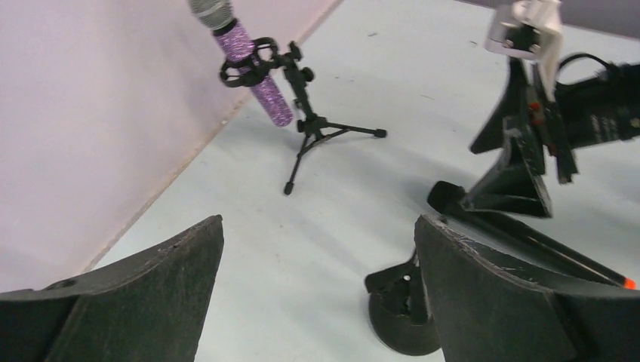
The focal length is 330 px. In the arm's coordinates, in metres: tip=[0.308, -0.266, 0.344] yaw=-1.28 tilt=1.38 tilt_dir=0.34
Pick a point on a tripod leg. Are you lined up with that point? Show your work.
Tripod leg: pixel (300, 154)
Where the gripper would land if it went straight down: (383, 311)
Error right in the picture ~ -0.111 m
Error up in the picture ~ 0.243 m
Picture right, in the arm's axes = (cos(yaw), sin(yaw)) = (cos(-1.28), sin(-1.28)) = (0.287, -0.958)
Picture up, in the arm's axes = (-sin(yaw), cos(yaw)) = (0.958, 0.287)
Move = error right * picture right + error up * picture up = -0.111 * (0.287, -0.958) + 0.243 * (0.958, 0.287) = (0.201, 0.176) m
New position = tip + move = (0.308, -0.266) + (0.201, 0.176) = (0.509, -0.090) m
Length of the move = sqrt(0.201**2 + 0.176**2) = 0.267 m
Lined up (within 0.02 m)? 0.267 >= 0.02, so no
